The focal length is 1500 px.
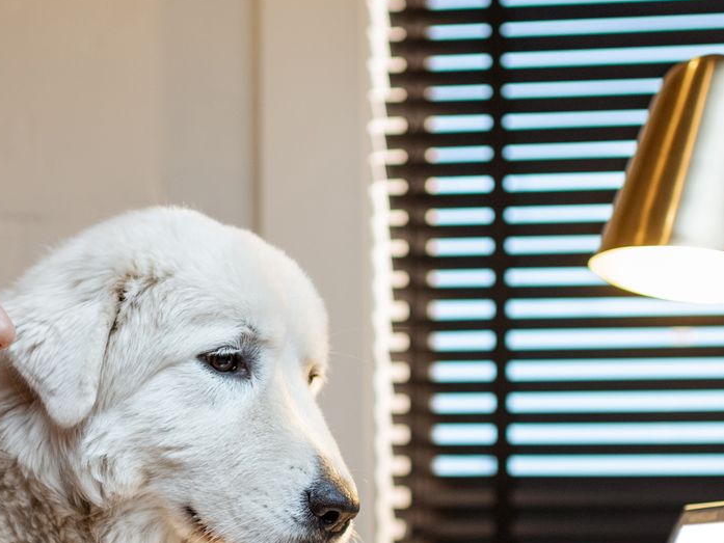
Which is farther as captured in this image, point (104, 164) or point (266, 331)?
point (104, 164)

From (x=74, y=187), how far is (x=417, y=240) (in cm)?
66

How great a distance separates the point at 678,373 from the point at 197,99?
1.04 meters

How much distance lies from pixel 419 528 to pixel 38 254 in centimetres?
88

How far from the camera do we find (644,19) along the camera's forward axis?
2.97 meters

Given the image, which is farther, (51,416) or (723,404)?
(723,404)

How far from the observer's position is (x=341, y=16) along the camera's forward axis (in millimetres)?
2856

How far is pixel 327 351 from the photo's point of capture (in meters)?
2.07

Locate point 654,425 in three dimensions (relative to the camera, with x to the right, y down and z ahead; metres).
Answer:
(0.55, 0.29, 2.83)

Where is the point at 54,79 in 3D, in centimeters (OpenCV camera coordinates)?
(-59, -37, 290)

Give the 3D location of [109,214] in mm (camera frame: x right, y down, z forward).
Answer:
(-482, -108, 2853)

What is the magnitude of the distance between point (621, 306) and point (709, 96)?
1.28m

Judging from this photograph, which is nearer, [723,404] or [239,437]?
[239,437]

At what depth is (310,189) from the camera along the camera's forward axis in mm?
2795

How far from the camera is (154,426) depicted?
1.70 m

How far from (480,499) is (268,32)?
3.17ft

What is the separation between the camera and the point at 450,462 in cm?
285

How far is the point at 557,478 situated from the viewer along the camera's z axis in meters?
2.82

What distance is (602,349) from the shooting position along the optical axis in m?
2.85

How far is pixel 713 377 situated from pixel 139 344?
1.43m

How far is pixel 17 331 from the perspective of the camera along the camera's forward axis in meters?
1.65
